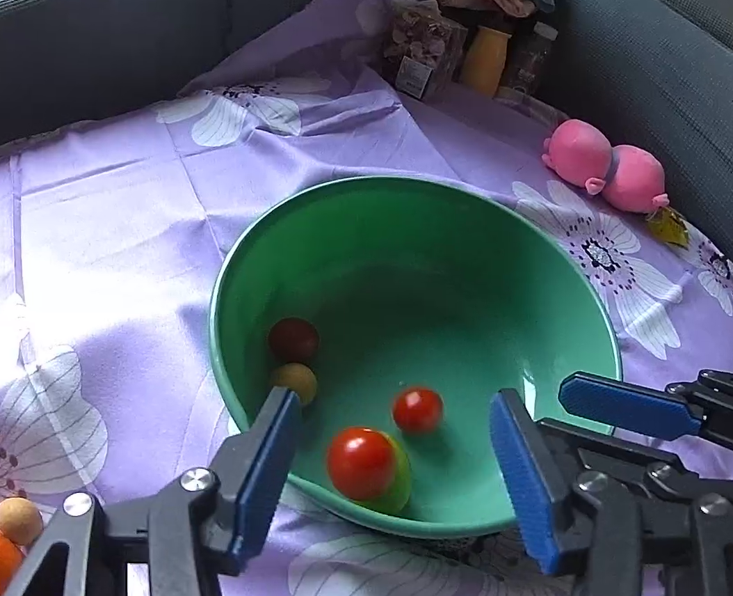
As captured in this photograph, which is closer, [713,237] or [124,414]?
[124,414]

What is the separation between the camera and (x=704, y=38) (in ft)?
1.53

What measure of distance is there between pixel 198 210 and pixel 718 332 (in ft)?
1.80

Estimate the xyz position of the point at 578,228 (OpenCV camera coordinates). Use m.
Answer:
(0.225, -0.075, 0.412)

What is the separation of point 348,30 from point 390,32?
0.192ft

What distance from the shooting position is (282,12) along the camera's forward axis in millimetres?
460

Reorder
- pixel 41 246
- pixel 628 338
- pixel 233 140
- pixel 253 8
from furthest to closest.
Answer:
pixel 253 8, pixel 233 140, pixel 628 338, pixel 41 246

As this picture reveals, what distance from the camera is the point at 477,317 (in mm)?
279

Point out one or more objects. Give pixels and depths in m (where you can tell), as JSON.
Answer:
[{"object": "green bowl", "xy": [399, 252], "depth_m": 0.281}, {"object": "yellow bottle", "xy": [485, 58], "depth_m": 0.586}, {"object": "tan ball", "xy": [20, 520]}, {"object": "dark red fruit", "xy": [293, 339], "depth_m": 0.234}, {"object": "pink pig toy", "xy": [604, 168], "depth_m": 0.456}, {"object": "small red tomato", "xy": [418, 409], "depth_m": 0.219}]

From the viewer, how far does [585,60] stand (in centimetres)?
56.3

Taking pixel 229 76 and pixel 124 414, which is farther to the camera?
pixel 229 76

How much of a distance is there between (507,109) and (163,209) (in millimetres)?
513

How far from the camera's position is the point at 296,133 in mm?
400

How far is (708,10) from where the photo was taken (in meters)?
0.46

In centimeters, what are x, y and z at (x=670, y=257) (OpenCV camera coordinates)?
(39.4, -5.1, 45.2)

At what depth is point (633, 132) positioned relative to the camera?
0.54m

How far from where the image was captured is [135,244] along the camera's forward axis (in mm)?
282

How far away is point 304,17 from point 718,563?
1.944 ft
